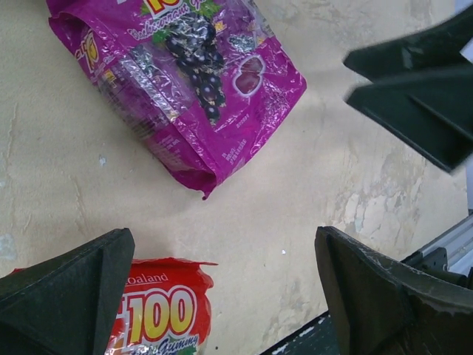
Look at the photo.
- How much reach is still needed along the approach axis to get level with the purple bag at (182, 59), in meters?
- 0.136 m ahead.
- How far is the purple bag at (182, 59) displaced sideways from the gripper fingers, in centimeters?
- It comes to 3.4 cm left.
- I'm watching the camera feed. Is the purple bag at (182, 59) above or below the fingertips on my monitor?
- In the image, the purple bag at (182, 59) is above the fingertips.
